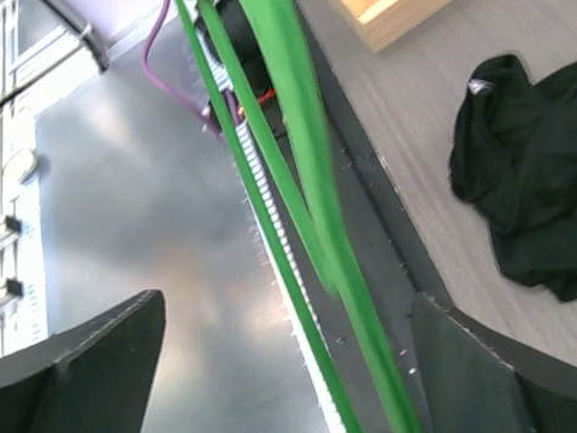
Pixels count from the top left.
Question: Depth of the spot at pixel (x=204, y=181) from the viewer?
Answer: about 62.4 centimetres

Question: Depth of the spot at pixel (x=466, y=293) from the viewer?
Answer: about 42.9 centimetres

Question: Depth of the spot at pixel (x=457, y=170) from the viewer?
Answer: about 46.4 centimetres

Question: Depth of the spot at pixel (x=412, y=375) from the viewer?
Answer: about 41.8 centimetres

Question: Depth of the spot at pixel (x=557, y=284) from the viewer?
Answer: about 37.7 centimetres

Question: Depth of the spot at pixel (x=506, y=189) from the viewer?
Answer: about 42.2 centimetres

